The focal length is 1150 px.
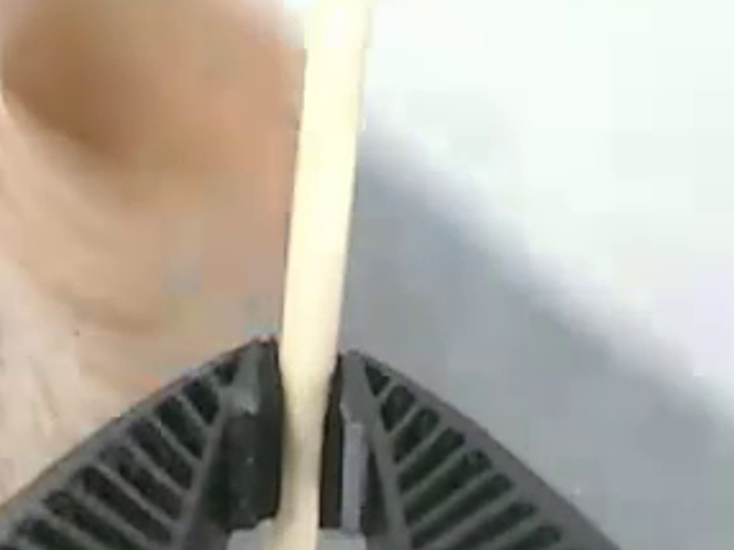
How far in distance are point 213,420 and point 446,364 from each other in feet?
1.193

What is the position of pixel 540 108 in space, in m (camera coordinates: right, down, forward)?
(0.078, -0.075, 0.512)

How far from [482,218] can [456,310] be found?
0.195 feet

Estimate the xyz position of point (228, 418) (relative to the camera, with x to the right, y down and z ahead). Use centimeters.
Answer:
(-1.4, 1.4, 11.7)

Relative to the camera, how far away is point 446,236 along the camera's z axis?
51.6 centimetres

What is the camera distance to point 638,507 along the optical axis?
0.484 metres

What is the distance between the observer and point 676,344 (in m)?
0.572

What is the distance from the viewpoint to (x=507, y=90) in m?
0.513

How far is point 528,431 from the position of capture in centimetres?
47.8

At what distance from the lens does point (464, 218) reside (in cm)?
52.7

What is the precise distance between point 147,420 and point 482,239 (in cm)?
41.8

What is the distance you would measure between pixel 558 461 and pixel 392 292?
96mm

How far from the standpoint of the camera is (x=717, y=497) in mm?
509

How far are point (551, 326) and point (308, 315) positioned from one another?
0.396 m

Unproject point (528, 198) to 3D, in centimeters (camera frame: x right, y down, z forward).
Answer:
(7.7, -3.6, 54.7)

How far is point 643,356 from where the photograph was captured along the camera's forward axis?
532mm

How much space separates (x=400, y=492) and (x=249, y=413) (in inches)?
0.73

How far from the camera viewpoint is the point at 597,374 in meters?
0.513
